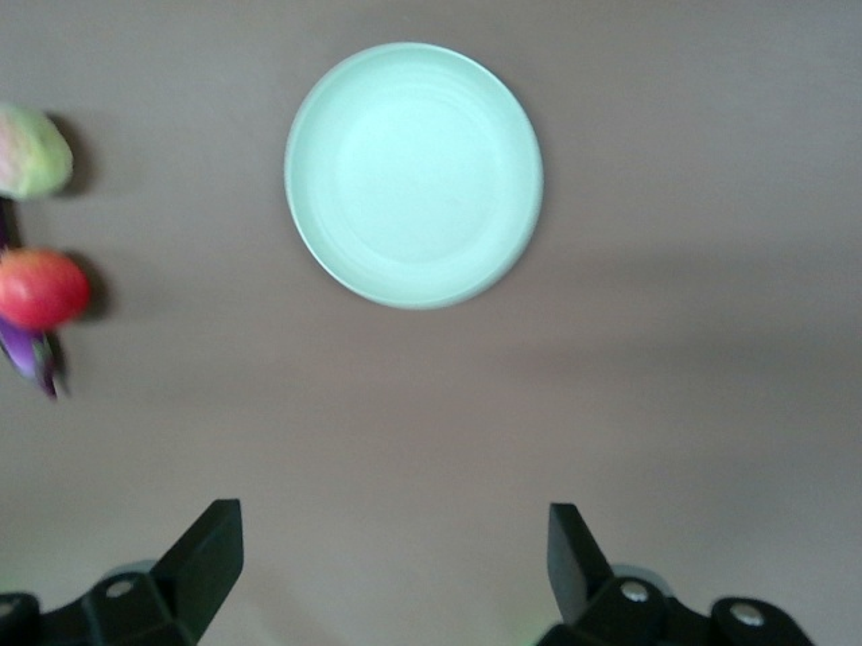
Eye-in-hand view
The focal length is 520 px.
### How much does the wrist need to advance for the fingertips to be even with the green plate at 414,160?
roughly 13.0 in

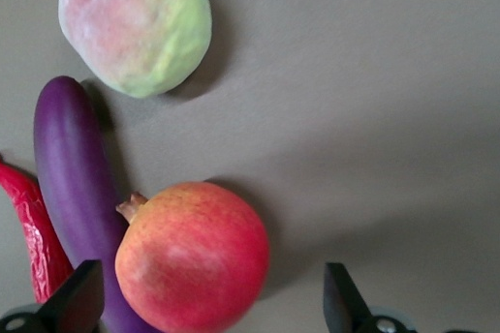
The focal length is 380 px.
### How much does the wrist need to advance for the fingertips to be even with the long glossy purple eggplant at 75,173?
roughly 2.0 in

